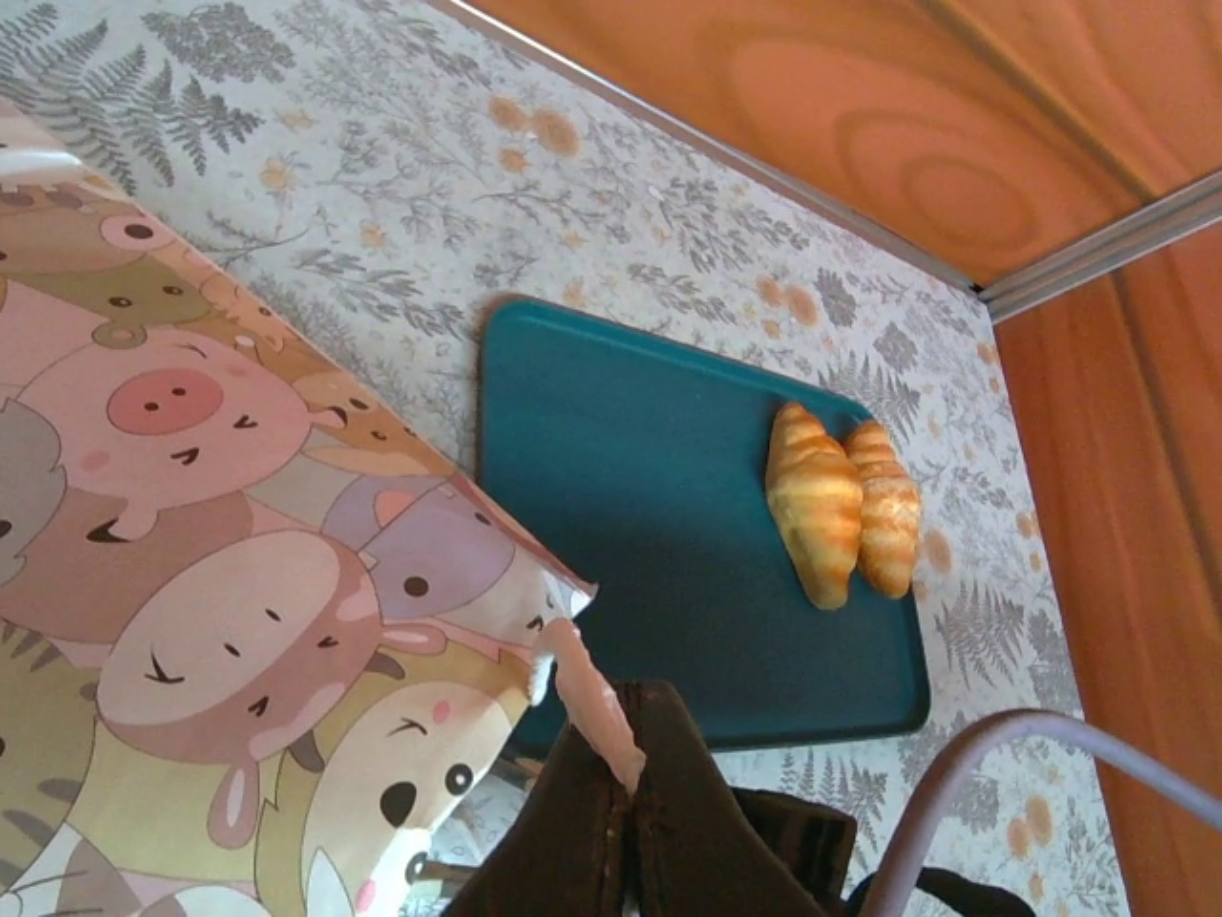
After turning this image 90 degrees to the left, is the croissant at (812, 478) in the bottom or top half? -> top
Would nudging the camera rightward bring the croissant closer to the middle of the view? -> yes
